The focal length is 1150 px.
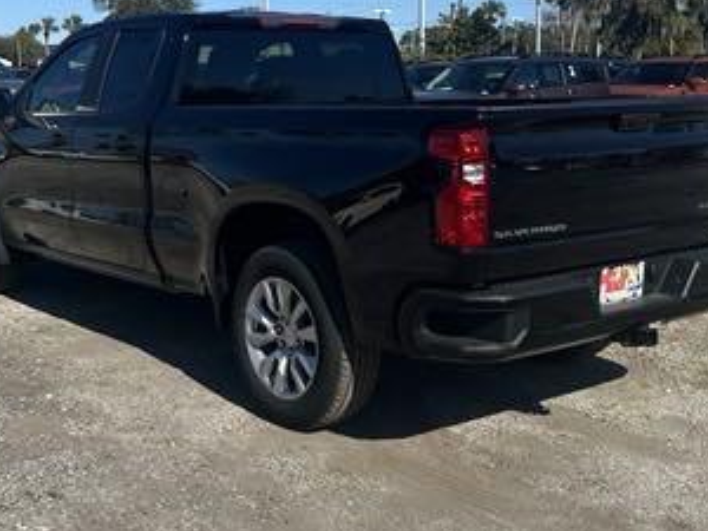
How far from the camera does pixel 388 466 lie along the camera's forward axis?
4795 millimetres

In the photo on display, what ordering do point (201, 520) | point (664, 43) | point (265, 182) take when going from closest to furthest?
point (201, 520)
point (265, 182)
point (664, 43)

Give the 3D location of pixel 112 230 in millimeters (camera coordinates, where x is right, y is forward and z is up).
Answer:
(-1335, 6320, 196)

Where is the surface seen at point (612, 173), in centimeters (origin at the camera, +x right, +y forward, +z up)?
(106, 477, 38)

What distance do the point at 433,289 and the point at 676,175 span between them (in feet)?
4.58

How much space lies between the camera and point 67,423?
5283 mm

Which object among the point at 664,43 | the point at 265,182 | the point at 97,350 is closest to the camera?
the point at 265,182

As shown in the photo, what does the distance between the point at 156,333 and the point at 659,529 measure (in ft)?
11.6

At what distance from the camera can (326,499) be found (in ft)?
14.6

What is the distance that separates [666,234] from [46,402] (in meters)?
3.01

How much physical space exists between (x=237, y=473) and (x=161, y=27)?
259 centimetres

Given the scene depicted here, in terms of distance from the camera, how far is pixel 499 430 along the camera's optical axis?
5.21 meters

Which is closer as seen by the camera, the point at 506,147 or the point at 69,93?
the point at 506,147

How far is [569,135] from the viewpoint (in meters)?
4.60

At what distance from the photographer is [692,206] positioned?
17.2 ft

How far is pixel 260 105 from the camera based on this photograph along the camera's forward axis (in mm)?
5776

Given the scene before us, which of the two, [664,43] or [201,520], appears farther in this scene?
[664,43]

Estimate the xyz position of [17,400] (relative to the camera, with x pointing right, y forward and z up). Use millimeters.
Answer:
(-1644, 5618, -656)

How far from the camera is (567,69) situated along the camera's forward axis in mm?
21415

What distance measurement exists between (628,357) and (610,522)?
219 centimetres

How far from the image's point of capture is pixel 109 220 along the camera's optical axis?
6.32m

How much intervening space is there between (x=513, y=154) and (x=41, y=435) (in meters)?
2.43

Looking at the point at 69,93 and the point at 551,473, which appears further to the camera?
the point at 69,93
